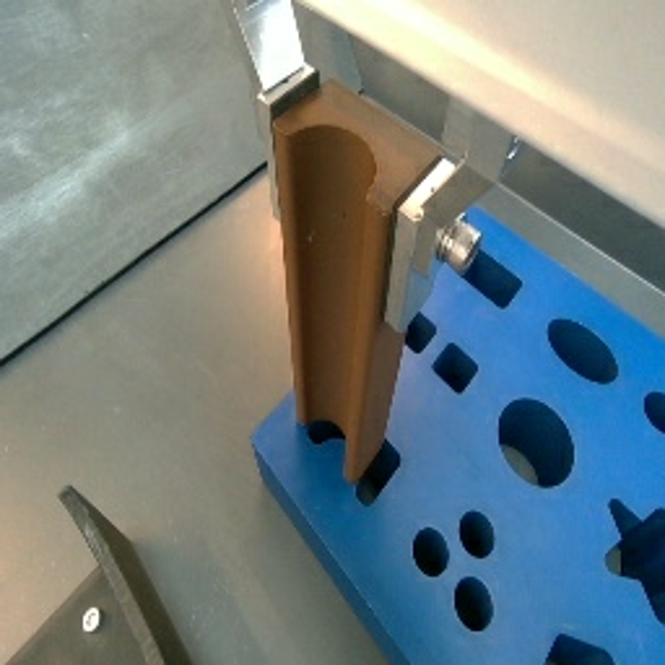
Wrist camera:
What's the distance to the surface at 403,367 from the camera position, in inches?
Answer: 10.3 inches
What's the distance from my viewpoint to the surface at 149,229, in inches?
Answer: 15.0 inches
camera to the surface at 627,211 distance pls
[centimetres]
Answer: 34.4 centimetres
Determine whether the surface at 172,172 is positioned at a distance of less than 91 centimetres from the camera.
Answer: yep
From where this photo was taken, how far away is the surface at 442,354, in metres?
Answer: 0.270 metres
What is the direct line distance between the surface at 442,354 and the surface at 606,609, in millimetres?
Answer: 131 millimetres
